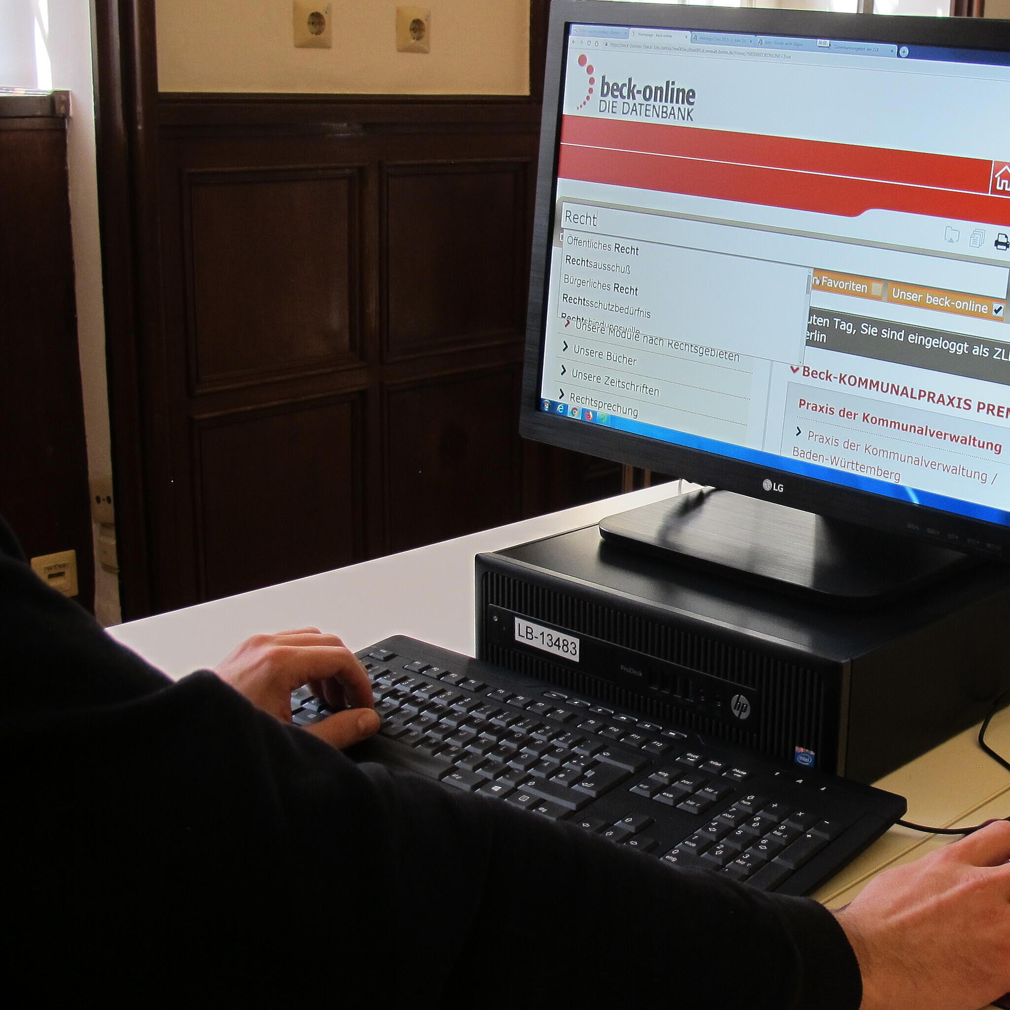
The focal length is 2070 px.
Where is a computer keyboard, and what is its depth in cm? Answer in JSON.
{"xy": [610, 773], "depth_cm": 128.6}
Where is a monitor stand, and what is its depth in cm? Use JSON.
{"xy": [782, 546], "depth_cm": 144.8}
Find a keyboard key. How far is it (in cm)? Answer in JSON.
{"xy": [555, 794], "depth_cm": 126.1}
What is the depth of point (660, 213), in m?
1.445
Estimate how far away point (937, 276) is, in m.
1.301
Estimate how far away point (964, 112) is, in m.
1.281
